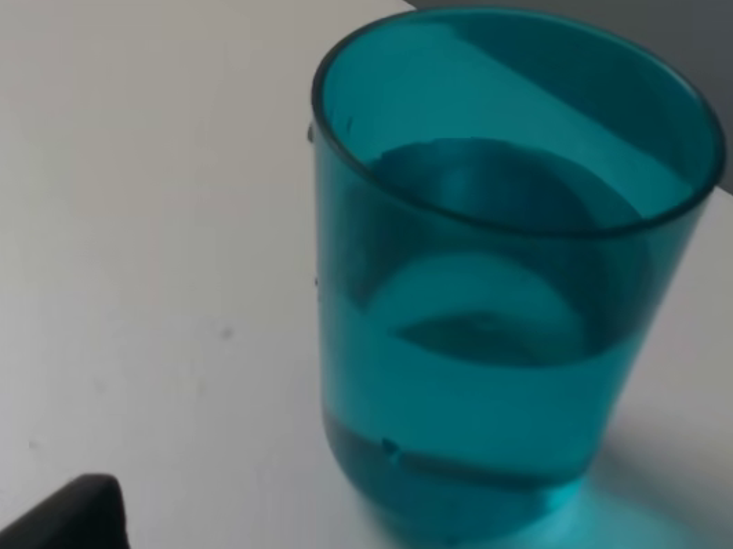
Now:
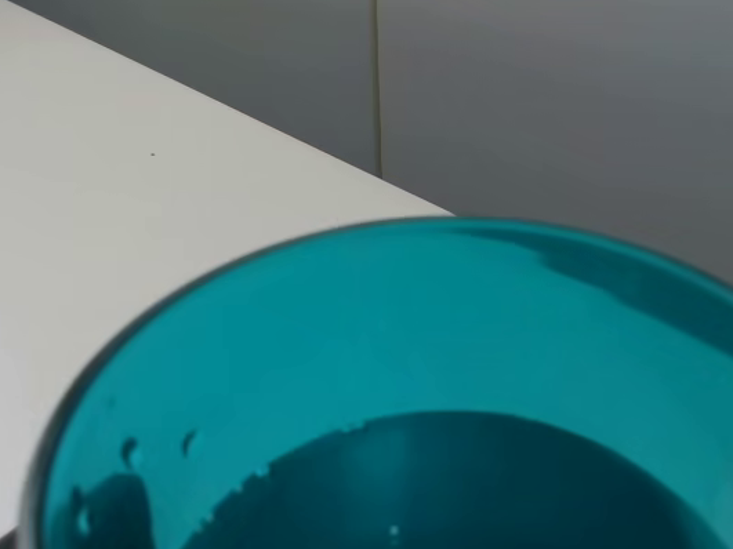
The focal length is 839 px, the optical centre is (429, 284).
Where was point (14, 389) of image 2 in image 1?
[128, 136]
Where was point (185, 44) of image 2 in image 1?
out of view
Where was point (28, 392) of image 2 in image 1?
[140, 140]
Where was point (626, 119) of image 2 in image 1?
out of view
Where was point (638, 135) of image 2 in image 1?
out of view
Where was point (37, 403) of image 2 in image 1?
[148, 148]
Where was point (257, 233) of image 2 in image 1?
[310, 38]
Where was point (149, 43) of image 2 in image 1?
out of view
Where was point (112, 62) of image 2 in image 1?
out of view
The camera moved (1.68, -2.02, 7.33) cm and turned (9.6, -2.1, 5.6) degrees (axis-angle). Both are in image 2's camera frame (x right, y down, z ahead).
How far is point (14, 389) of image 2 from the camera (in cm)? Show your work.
Match in image 1: (128, 136)
Lens distortion: small
Without the rotation = (128, 136) rotated by (-9.6, 2.1, -5.6) degrees = (160, 307)
Shift in x = 160 - 14 = 146 px
Pixels from centre = 160 - 429 = -269 px
Depth = (focal length * move right - pixels from centre * move ahead) / shift = (839 * 1.68 - (-269) * 7.33) / 146 = (1409.52 - (-1971.77)) / 146 = 3381.29 / 146 = 23.2 cm
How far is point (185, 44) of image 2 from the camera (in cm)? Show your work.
Match in image 1: out of view, so can't triangulate
Depth ~ 52.5 cm
